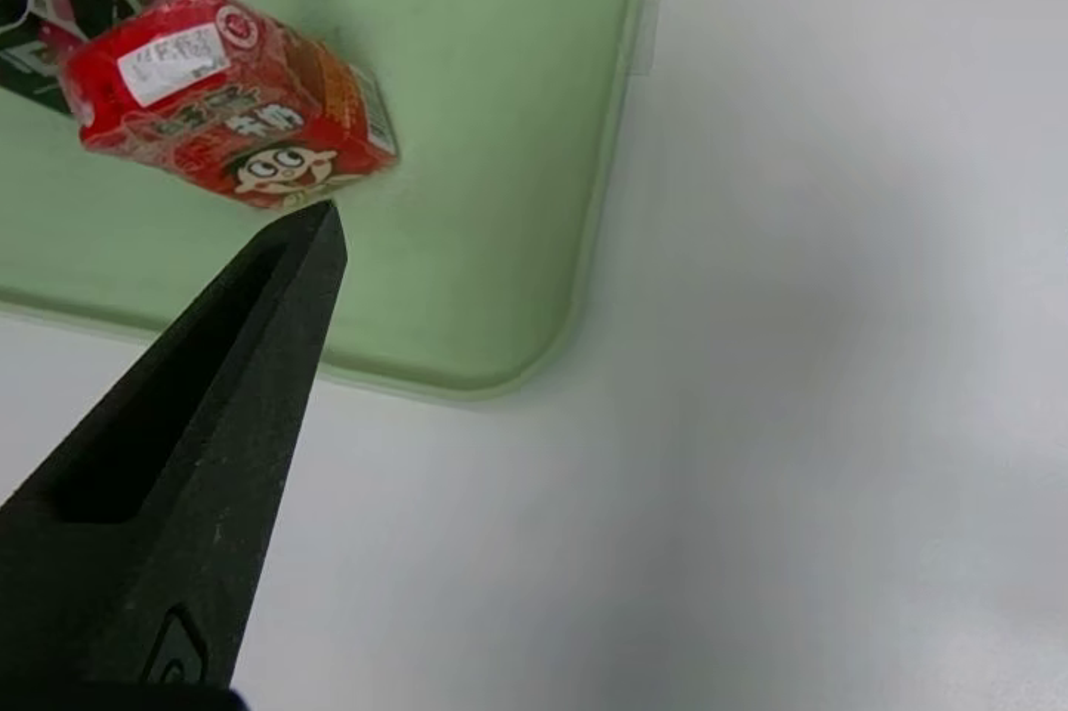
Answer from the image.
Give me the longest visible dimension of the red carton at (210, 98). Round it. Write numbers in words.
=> Nine centimetres
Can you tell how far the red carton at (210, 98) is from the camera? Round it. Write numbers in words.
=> Twenty-four centimetres
